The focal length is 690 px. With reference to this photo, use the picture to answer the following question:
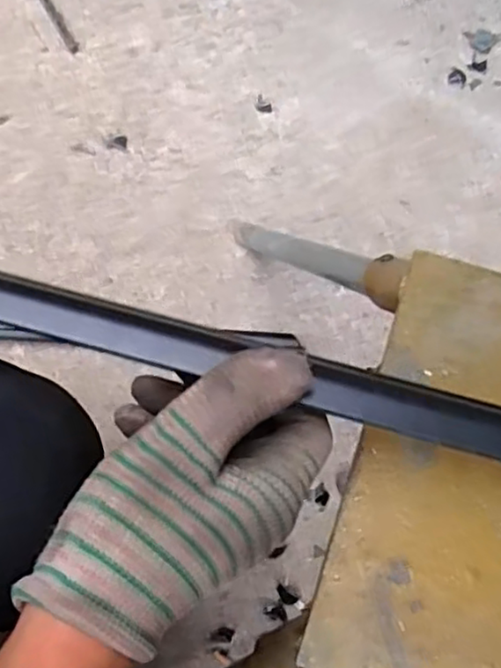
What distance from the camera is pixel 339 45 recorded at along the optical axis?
894 mm

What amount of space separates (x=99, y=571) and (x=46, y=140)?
72.6 cm

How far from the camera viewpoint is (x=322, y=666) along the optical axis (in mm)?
301

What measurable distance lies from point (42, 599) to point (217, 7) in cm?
84.3

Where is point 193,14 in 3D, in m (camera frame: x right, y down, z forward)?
(-0.074, -0.400, 0.902)

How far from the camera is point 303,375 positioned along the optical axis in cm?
26.8

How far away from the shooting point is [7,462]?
0.305 m

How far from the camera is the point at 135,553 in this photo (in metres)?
0.232

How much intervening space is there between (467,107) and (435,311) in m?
0.595

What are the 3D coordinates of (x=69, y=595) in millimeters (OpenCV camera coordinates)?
(-62, 90, 228)

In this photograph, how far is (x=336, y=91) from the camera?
0.876 m

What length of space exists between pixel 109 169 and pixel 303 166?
0.232m

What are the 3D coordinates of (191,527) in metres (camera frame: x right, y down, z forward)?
(-0.021, 0.070, 0.238)

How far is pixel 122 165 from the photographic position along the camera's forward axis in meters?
0.839

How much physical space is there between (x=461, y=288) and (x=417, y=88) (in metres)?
0.595

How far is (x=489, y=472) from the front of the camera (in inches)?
12.95

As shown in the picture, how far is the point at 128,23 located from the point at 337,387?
0.768 metres

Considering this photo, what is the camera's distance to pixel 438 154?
0.845m
